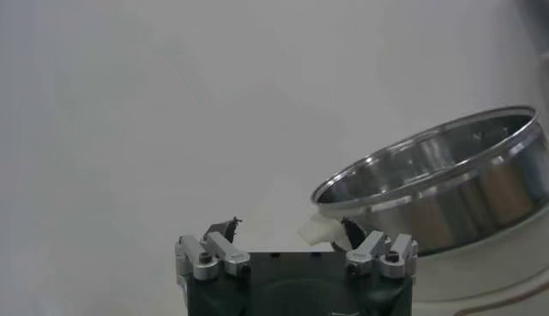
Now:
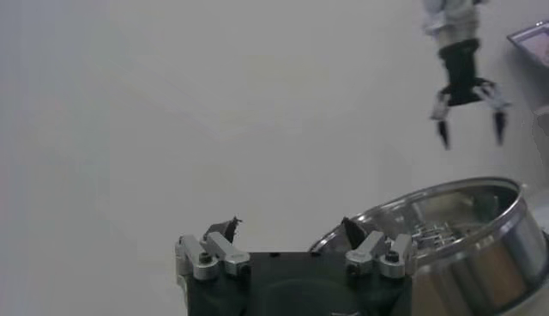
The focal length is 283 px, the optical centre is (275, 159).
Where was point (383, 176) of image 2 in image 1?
[392, 123]
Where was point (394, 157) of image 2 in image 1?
[402, 103]
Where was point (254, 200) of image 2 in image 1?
[261, 149]
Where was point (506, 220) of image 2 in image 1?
[517, 141]
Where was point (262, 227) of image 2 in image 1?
[270, 176]
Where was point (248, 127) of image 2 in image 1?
[252, 75]
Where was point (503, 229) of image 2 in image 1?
[514, 150]
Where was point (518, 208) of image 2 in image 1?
[532, 130]
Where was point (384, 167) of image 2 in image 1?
[393, 113]
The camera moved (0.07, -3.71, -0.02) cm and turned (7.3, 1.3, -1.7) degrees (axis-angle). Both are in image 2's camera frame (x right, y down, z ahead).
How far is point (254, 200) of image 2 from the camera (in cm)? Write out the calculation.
Match in image 1: (261, 149)
Lens distortion: small
With the camera's turn undone = (261, 149) rotated by (-7.3, -1.3, 1.7) degrees = (254, 185)
Shift in y = 185 - 200 = -15 px
Pixels from centre = 185 - 159 = 26 px
Depth = (focal length * move down - pixels from centre * move ahead) / shift = (283 * (-3.71) - 26 * (-0.02)) / (-15) = (-1049.93 - (-0.52)) / (-15) = -1049.41 / (-15) = 70.0 cm
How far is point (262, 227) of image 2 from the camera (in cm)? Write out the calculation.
Match in image 1: (270, 176)
Lens distortion: small
With the camera's turn undone = (270, 176) rotated by (-7.3, -1.3, 1.7) degrees = (262, 212)
Shift in y = 212 - 227 = -15 px
Pixels from centre = 212 - 159 = 53 px
Depth = (focal length * move down - pixels from centre * move ahead) / shift = (283 * (-3.71) - 53 * (-0.02)) / (-15) = (-1049.93 - (-1.06)) / (-15) = -1048.87 / (-15) = 69.9 cm
